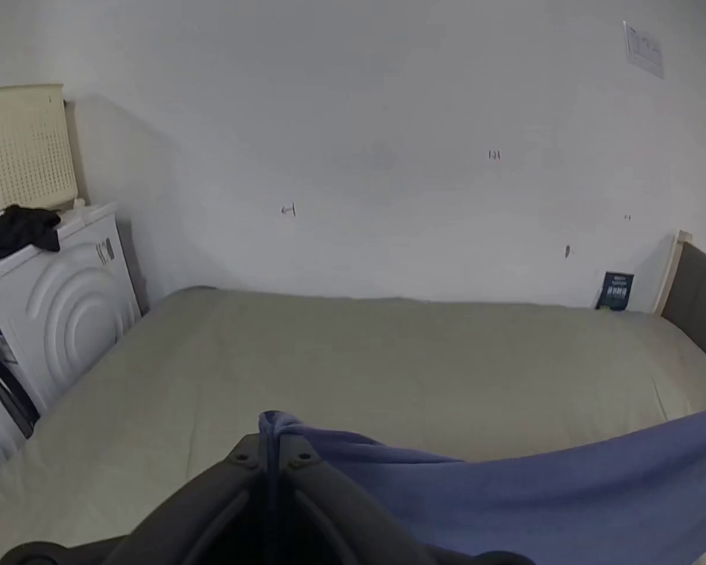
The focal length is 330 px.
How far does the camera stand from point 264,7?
74.9cm

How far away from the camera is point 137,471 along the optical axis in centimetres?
43.5

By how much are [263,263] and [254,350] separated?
0.410 m

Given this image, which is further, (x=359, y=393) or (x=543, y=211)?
(x=543, y=211)

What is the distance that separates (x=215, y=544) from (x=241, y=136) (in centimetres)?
105.9

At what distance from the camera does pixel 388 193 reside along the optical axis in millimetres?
1001

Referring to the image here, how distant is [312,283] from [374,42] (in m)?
0.794

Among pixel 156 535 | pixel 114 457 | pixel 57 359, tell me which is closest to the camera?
pixel 156 535

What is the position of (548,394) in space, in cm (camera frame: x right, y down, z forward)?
(47.3, 24.8, 68.4)

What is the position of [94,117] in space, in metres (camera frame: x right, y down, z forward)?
(-0.893, -0.634, 0.861)

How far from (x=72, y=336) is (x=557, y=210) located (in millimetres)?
1566

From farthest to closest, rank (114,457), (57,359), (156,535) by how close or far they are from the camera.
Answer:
(57,359)
(114,457)
(156,535)

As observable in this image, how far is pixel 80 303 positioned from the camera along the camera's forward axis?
2.435ft

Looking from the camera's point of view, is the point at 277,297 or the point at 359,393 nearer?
the point at 359,393

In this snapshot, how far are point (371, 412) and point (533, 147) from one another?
0.910 meters

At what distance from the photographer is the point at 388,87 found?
866 mm

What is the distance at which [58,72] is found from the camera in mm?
754

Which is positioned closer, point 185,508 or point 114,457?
point 185,508

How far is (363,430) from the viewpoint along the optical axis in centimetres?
59.3

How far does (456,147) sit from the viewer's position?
0.935 m

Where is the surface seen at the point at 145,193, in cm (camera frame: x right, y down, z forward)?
(-72.2, -33.5, 100.1)

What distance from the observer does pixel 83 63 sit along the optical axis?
760 millimetres

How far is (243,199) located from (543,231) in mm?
1005
